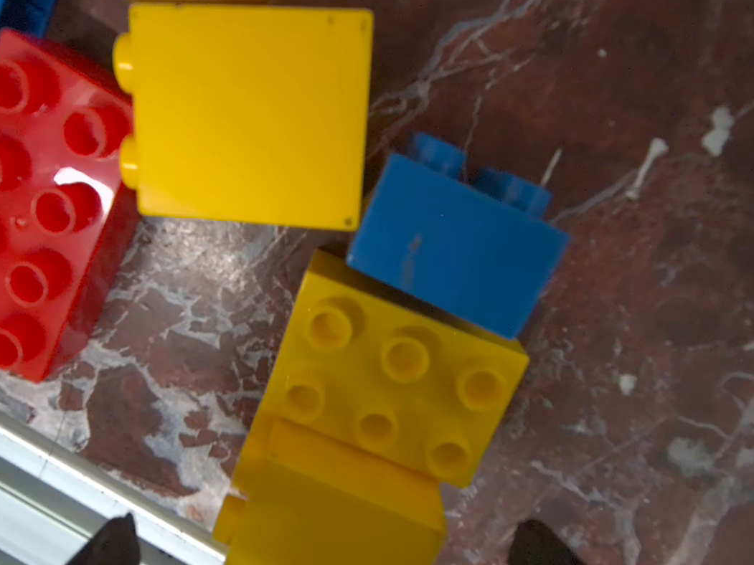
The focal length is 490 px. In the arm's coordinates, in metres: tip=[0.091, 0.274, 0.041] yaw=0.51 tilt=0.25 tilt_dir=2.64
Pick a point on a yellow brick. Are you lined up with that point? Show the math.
Yellow brick: pixel (333, 546)
Spot straight below the gripper: (315, 528)
Error right in the image: about 0.004 m
Error up in the image: about -0.003 m
Image right, in the arm's axes = (cos(yaw), sin(yaw)) = (cos(0.51), sin(0.51)) = (0.873, 0.488)
Image up, in the arm's axes = (-sin(yaw), cos(yaw)) = (-0.488, 0.873)
Move = error right * image right + error up * image up = 0.004 * (0.873, 0.488) + (-0.003) * (-0.488, 0.873) = (0.005, -0.001) m
Target = tip + move = (0.091, 0.274) + (0.005, -0.001) = (0.096, 0.273) m
Distance to move = sqrt(0.005^2 + (-0.001)^2) = 0.005 m
Lined up (within 0.02 m)? 0.005 < 0.02, so yes
